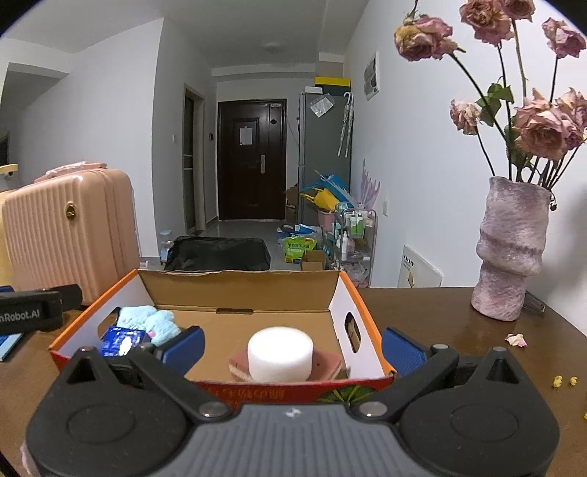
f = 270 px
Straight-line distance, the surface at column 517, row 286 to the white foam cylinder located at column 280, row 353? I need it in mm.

About 413 mm.

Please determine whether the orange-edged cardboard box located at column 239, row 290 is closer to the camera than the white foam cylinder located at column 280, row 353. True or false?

False.

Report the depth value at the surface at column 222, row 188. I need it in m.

About 4.551 m.

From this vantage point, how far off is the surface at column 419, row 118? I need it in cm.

About 110.3 cm.

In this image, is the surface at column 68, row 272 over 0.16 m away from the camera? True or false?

True.

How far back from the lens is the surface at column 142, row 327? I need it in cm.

About 29.6 cm.

